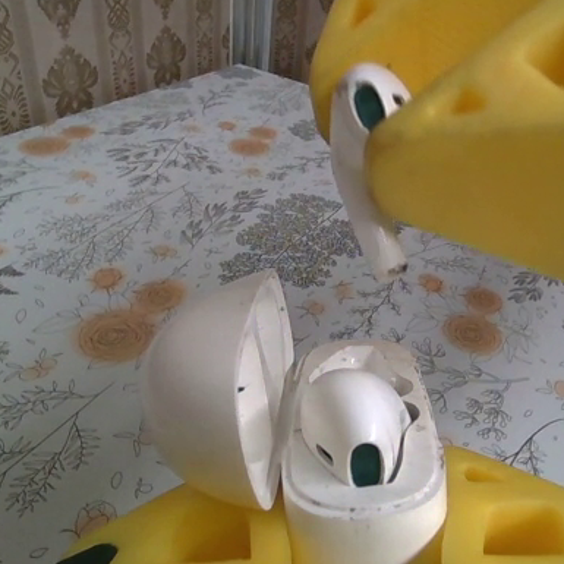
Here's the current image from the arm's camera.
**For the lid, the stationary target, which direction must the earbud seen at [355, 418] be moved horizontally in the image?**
left

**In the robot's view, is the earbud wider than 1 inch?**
nope

